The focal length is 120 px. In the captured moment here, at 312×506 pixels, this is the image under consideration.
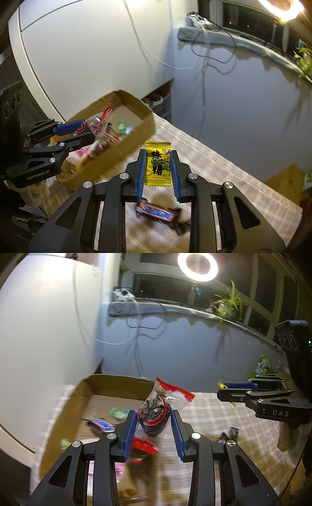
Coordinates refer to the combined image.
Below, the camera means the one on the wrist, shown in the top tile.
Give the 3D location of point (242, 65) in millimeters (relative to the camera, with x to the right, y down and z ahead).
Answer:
(362, -240, 365)

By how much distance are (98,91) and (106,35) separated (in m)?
0.213

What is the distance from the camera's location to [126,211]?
17.7cm

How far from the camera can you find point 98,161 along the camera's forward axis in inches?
7.54

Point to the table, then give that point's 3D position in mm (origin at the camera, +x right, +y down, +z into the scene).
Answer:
[224, 175], at (138, 107, 200)

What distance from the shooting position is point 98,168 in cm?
20.5

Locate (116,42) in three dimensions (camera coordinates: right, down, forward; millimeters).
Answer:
(-144, -290, 346)

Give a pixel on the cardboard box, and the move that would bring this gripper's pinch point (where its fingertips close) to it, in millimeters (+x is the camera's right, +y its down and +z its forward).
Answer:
(124, 153), offset (-69, 30, 116)

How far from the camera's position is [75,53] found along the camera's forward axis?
0.263 meters

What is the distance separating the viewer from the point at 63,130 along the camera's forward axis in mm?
143

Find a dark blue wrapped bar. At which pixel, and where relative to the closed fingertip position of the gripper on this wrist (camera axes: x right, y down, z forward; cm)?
[158,213], offset (0.2, 11.4, 2.8)

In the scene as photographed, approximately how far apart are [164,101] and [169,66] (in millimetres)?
255

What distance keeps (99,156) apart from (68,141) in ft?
0.257

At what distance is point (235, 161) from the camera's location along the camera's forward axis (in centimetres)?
70.6

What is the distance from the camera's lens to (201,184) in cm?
6.8

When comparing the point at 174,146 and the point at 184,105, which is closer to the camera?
the point at 174,146

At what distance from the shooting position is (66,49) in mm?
231

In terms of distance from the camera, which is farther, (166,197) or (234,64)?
(234,64)

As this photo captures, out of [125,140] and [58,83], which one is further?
[58,83]

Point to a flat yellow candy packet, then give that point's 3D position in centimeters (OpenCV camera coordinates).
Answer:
(158, 164), at (0.2, 4.1, 11.1)
